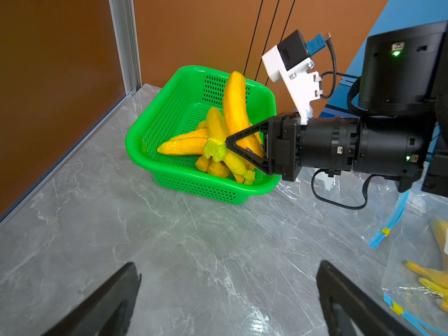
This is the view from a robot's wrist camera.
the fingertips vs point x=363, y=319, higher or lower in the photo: Higher.
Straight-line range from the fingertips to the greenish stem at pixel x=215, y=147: 20.6 cm.
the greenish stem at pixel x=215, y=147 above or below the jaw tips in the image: Above.
